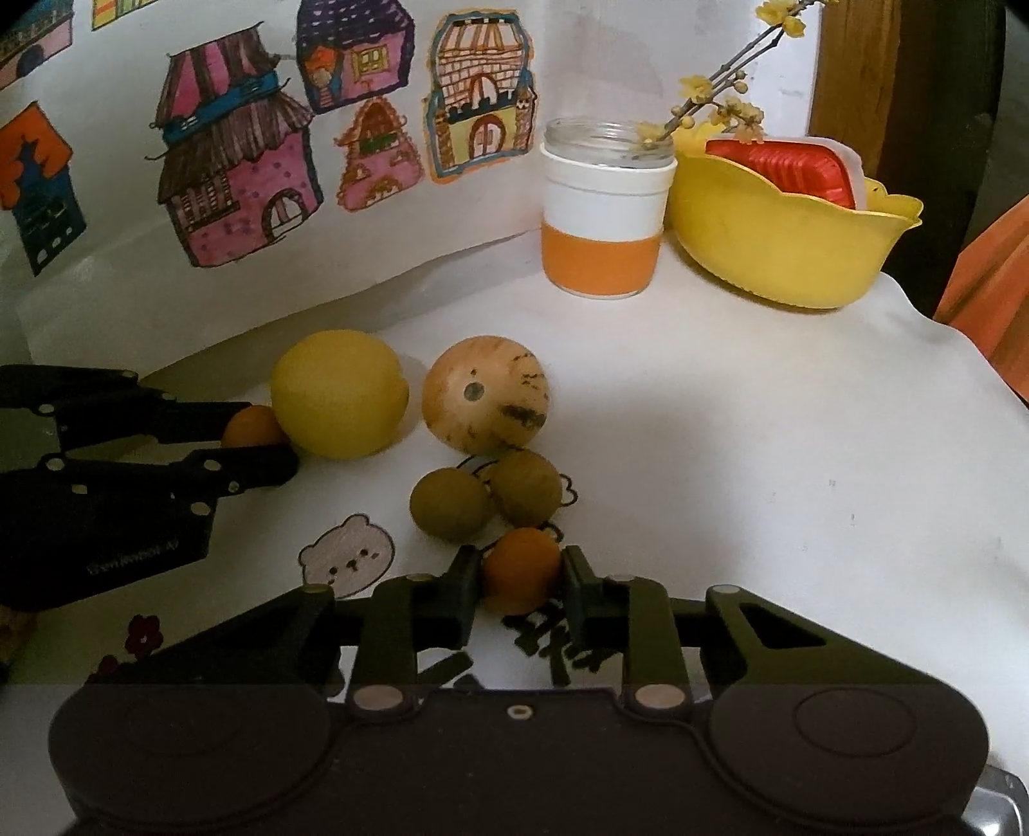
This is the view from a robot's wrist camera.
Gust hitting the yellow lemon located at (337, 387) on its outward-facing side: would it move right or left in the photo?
Right

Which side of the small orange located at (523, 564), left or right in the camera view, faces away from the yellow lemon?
Right

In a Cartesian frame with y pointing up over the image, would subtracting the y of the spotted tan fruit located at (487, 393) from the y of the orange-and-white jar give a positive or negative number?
Positive

